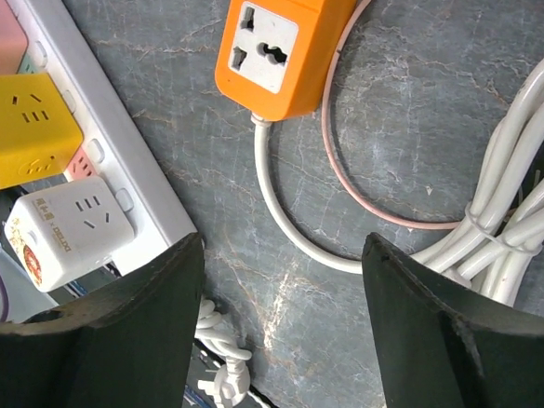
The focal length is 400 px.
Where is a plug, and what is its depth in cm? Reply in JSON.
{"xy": [293, 5], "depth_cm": 17.5}
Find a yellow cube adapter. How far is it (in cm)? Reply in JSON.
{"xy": [11, 114], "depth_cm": 26.4}
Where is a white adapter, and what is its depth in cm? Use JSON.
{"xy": [68, 226], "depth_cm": 25.9}
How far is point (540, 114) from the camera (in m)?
0.140
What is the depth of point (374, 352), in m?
0.248
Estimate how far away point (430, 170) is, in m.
0.196
